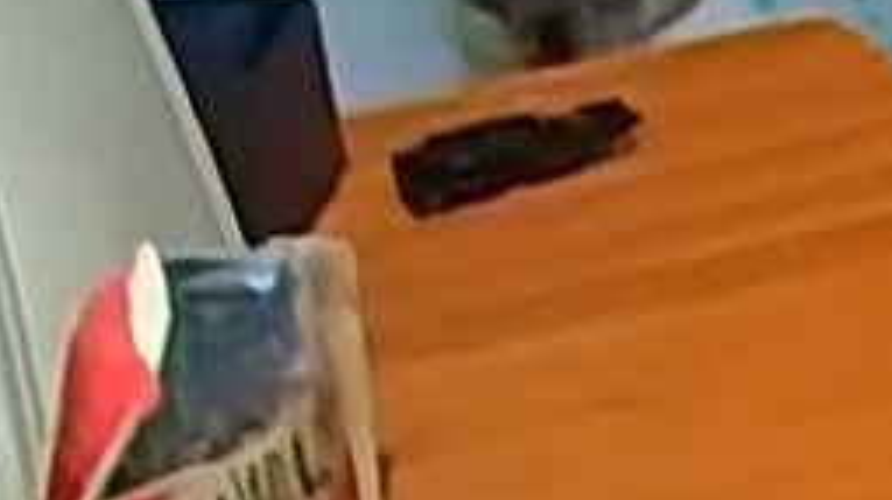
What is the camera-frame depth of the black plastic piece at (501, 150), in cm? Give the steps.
Edges: (395, 187), (641, 117)
Actual size across the view ≈ 6.6 cm
Size in the image = sqrt((641 - 395)^2 + (187 - 117)^2) = 256 px
Focal length ≈ 2690 px
Distance = focal length * actual size / size in the image = 2690 * 6.6 / 256 = 69.4 cm
